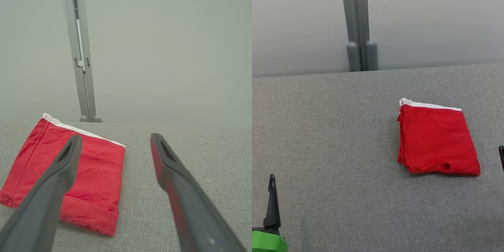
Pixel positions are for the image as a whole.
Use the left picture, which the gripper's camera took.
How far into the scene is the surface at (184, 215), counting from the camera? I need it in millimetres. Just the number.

66

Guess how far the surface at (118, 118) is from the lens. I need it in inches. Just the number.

32.6

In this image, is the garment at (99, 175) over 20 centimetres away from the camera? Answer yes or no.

yes

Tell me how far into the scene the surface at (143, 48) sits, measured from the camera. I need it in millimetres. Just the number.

673

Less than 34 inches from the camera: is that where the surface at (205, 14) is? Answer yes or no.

yes

